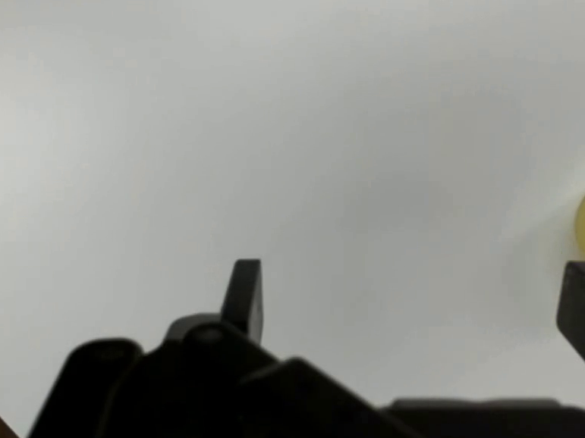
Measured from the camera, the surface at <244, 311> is 128mm away.
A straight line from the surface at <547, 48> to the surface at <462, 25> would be 65mm long.
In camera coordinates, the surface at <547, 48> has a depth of 405mm.
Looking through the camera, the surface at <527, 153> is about 428mm away.
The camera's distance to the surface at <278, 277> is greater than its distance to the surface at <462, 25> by 70mm.
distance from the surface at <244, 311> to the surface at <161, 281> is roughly 375mm
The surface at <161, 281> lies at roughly 487mm from the camera.
